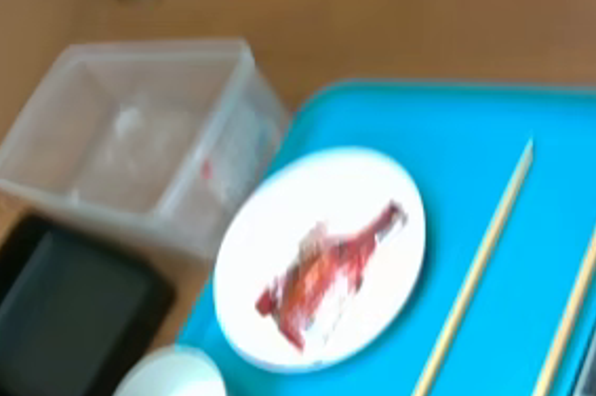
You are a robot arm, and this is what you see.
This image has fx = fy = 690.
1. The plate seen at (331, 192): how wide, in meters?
My estimate is 0.188 m.
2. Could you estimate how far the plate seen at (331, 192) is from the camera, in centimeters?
Approximately 56.8 cm.
